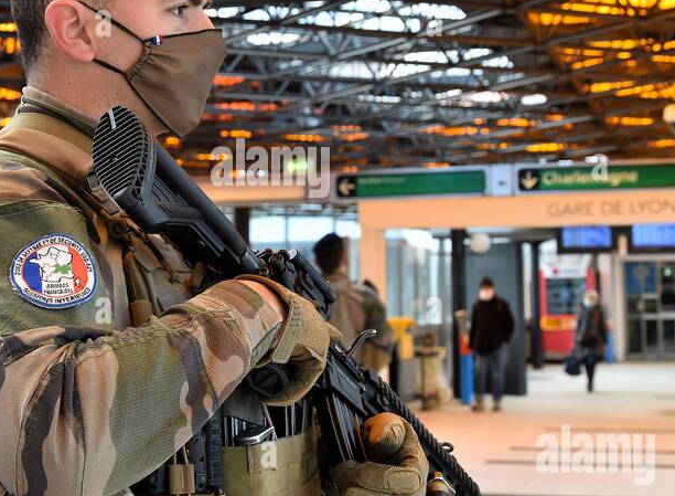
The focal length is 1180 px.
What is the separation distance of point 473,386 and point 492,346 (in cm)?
229

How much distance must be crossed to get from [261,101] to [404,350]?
34.1ft

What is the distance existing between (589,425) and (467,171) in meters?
3.94

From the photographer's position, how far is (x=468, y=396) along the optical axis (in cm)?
2057

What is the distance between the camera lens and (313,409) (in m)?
1.75

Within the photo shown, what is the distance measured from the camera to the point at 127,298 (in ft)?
4.76

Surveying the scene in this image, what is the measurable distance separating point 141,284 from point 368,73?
80.3ft

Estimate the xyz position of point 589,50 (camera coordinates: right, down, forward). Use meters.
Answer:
(4.55, -3.58, 21.65)

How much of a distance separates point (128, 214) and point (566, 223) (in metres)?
15.7

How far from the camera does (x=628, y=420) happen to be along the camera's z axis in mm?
16659

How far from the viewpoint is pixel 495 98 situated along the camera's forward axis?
1082 inches

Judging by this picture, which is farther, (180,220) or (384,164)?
(384,164)

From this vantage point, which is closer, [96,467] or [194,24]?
[96,467]

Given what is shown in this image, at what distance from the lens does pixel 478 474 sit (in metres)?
11.3

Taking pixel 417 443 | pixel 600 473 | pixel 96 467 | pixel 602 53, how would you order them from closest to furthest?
1. pixel 96 467
2. pixel 417 443
3. pixel 600 473
4. pixel 602 53

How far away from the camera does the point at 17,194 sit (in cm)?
132

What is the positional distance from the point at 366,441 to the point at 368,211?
1593cm

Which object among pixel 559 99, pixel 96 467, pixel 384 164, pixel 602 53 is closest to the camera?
pixel 96 467

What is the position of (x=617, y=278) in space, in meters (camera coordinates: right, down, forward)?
(7.68, 0.84, 33.15)

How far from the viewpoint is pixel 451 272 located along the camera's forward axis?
2055 centimetres

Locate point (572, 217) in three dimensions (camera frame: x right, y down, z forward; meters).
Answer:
(3.26, -0.43, 16.68)

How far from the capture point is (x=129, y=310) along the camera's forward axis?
1.44 metres

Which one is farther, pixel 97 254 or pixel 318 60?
pixel 318 60
